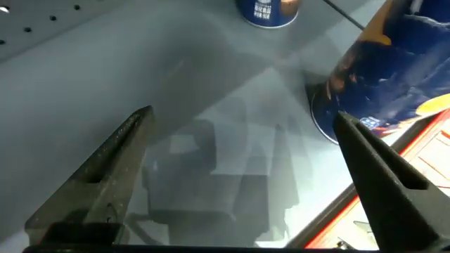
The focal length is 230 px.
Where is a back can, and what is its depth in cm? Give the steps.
Position in the image: (266, 10)
Opposite edges: (241, 14), (297, 14)
Apparent size = 297 - 241 = 56 px
Physical size ≈ 5.8 cm
Depth = focal length · physical size / apparent size = 230 · 5.8 / 56 = 23.8 cm
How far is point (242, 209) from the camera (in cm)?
17.5
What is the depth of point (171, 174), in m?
0.184
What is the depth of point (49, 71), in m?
0.221
